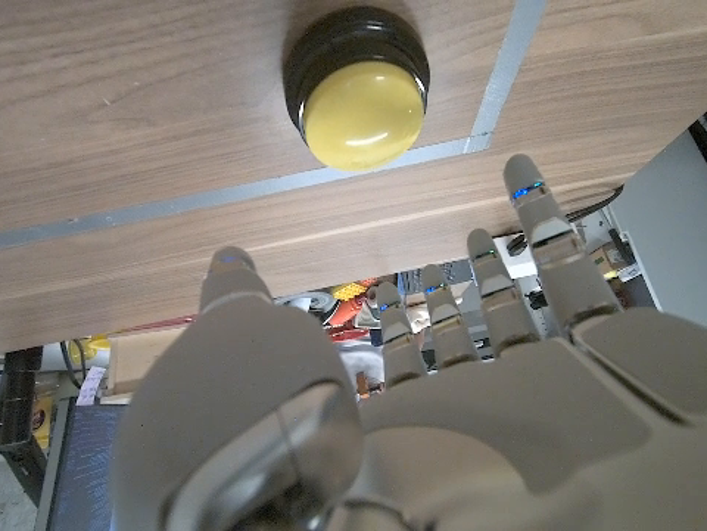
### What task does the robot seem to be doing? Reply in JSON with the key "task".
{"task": "reaching toward a round push button on a table, probably to press it"}

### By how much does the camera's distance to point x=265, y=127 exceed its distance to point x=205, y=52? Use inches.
2

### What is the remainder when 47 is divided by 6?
The remainder when 47 is divided by 6 is 5.

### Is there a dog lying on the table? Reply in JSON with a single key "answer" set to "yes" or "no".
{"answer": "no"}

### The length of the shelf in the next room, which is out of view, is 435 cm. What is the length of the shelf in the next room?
The shelf in the next room is 435 cm long.

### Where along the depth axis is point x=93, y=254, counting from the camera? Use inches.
13

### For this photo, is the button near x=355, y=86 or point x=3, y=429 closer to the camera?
button near x=355, y=86

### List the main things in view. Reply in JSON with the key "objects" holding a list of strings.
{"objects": ["robot hand", "yellow button with a black base", "wooden table", "grey tape", "cluttered items below the table"]}

